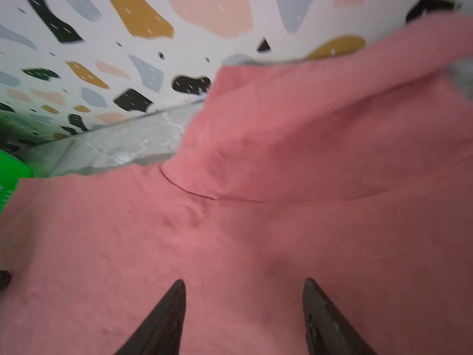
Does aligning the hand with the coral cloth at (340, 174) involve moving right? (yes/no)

Yes

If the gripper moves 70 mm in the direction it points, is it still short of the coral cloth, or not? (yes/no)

No

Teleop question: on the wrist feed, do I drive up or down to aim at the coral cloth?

up

